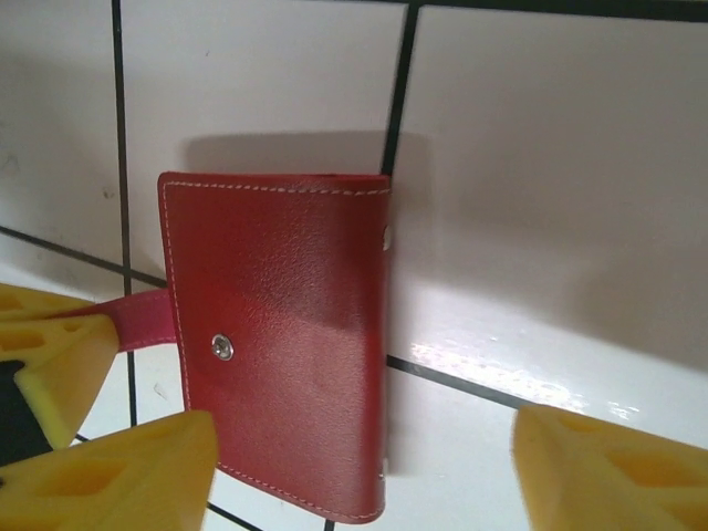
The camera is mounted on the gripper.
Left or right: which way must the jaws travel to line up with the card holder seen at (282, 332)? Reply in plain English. Left, as far as I can tell.
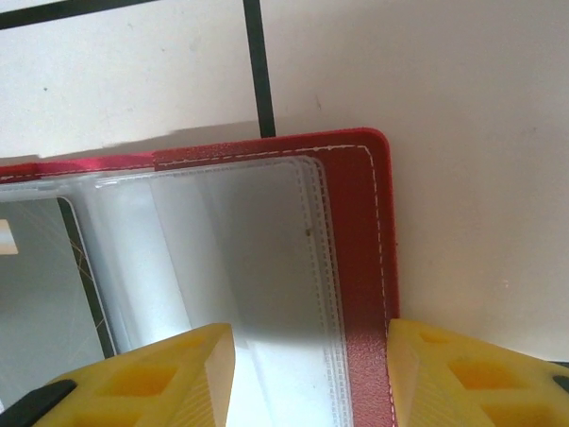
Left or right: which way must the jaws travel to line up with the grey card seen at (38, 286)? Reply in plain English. Left, as far as I can tell.
